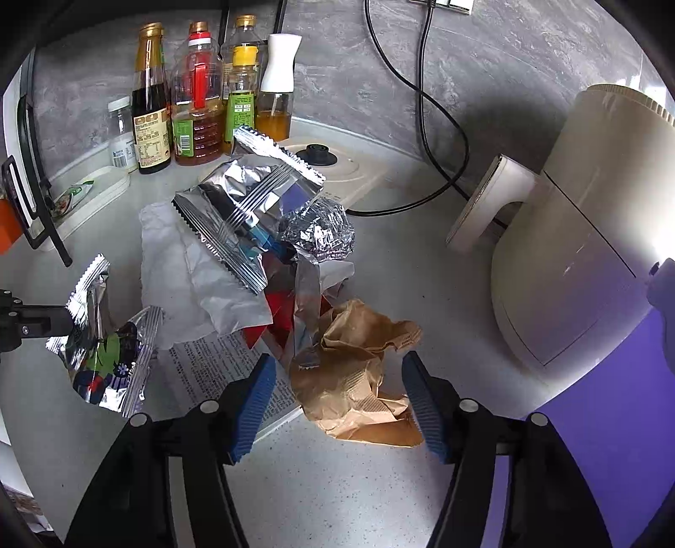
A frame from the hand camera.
Query: Can you tell how far the pale speckled tabletop at pixel column 338, row 498 is from the camera? (Unit: inches)
Result: 4.4 inches
Query: The spot at pixel column 441, row 199 or the crushed foil ball at pixel column 319, row 230: which one is nearer the camera?
Result: the crushed foil ball at pixel column 319, row 230
Query: Which one is farther, camera-wise: the spot at pixel column 509, row 132 or the spot at pixel column 203, row 192?
Result: the spot at pixel column 509, row 132
Query: Which sits in front relative to the camera, the spot at pixel column 208, row 337 or the crumpled brown paper bag at pixel column 359, row 380?
Result: the crumpled brown paper bag at pixel column 359, row 380
Query: Camera-wise, the silver foil snack wrapper at pixel column 249, row 219 or the spot at pixel column 366, row 266, which is closer?
Result: the silver foil snack wrapper at pixel column 249, row 219
